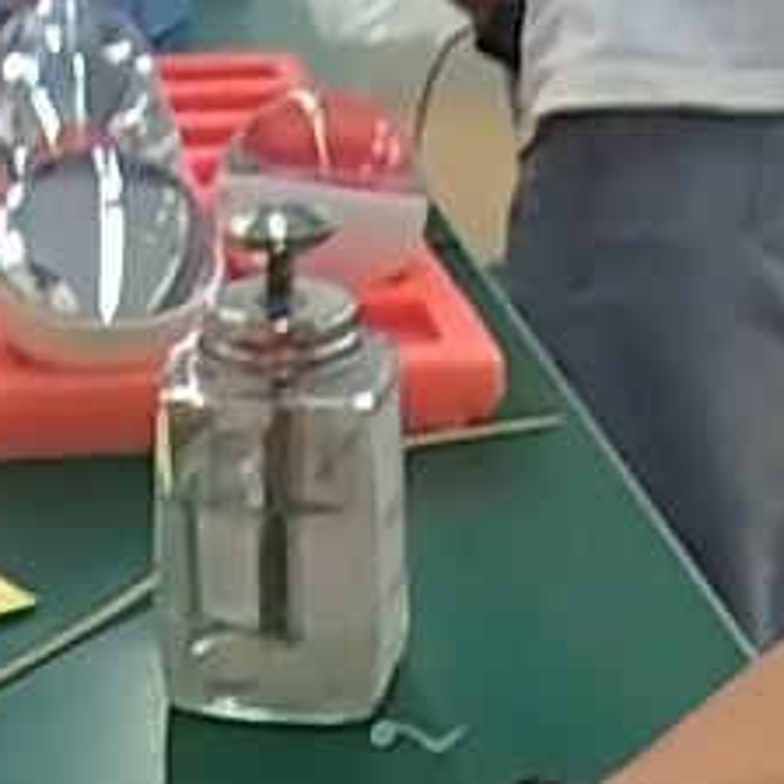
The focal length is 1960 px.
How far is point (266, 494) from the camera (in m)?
0.455
